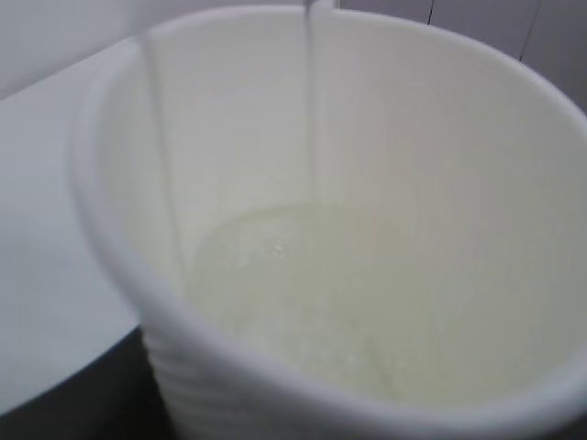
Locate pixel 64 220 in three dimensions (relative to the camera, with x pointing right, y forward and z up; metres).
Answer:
(-0.163, 0.324, -0.011)

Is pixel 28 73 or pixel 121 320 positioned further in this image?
pixel 28 73

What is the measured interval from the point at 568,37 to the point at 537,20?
97mm

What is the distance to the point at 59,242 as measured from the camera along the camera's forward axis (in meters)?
0.306

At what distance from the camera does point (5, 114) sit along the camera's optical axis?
44.3 centimetres

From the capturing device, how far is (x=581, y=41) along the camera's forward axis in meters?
1.276

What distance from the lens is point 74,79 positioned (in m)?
0.523

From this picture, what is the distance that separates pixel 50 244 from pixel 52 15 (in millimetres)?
350

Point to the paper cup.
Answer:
(348,228)

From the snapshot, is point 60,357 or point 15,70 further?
point 15,70

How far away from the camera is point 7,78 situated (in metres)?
0.477

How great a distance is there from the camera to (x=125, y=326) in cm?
25.4

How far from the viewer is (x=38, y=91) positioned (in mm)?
489

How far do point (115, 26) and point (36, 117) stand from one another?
0.254 metres

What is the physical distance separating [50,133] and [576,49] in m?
1.397

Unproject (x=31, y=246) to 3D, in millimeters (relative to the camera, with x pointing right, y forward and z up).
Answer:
(-173, 301, -27)

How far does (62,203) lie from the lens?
1.112 ft

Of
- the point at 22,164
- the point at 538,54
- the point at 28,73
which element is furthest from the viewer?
the point at 538,54
